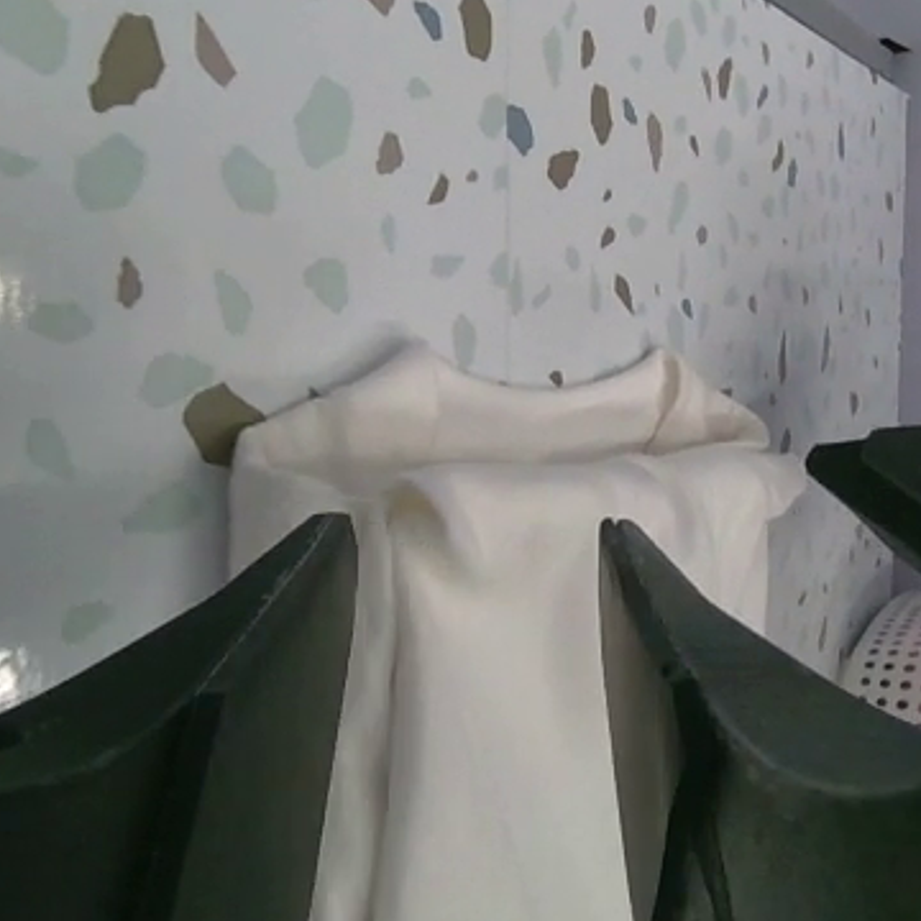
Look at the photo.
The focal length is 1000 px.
[request] Lateral offset, tool tip to the white cloth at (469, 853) (cm)?
[reply] left 0.5 cm
